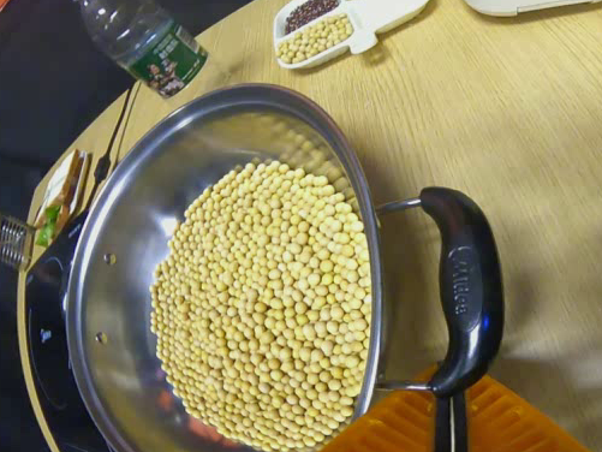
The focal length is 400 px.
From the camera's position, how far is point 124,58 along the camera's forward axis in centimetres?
28.0

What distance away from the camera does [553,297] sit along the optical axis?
5.63 inches

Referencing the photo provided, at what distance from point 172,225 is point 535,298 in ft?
0.862

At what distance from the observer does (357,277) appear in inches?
7.61

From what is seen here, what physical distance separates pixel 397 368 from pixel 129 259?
23.5 cm

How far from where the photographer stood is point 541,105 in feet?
0.617

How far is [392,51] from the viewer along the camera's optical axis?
0.266 meters

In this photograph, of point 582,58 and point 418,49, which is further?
point 418,49

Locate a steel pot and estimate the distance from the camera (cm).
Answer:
(113, 281), 29.7 cm

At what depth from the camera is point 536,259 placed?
0.153 m

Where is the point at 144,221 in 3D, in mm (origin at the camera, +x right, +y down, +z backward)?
(-129, -4, -304)

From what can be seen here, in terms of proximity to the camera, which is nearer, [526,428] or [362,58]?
[526,428]

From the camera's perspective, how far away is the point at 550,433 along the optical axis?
0.074 meters

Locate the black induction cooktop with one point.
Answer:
(49,364)

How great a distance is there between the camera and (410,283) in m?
0.184

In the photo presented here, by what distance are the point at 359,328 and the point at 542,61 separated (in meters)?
0.214

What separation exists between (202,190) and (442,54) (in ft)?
0.676

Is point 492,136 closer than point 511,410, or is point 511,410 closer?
point 511,410

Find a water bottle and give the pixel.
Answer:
(137, 34)

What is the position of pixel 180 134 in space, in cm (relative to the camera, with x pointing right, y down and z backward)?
(-9.1, -7.3, -27.1)
